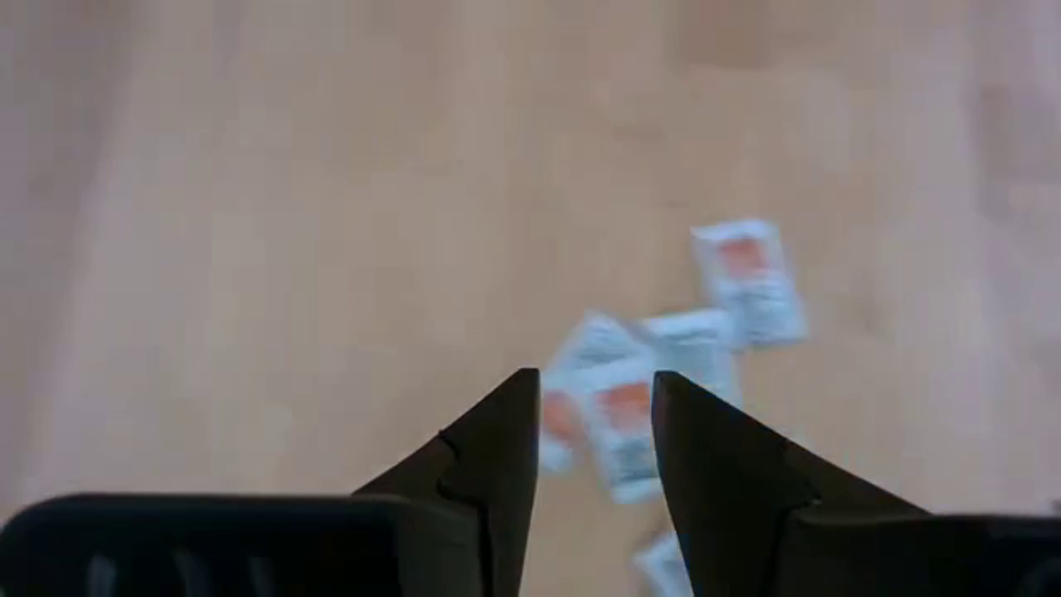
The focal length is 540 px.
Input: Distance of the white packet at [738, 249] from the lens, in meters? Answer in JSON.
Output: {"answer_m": 0.230}
